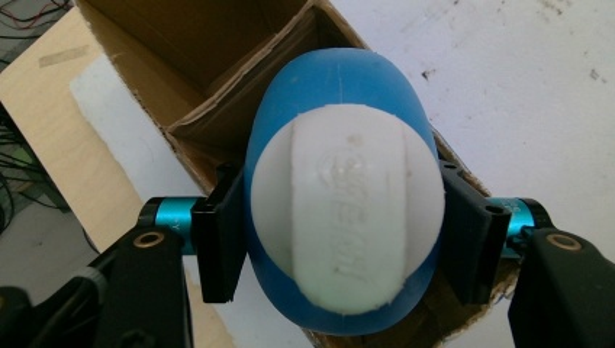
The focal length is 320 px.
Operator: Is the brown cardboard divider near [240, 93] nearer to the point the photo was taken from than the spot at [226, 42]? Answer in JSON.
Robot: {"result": true}
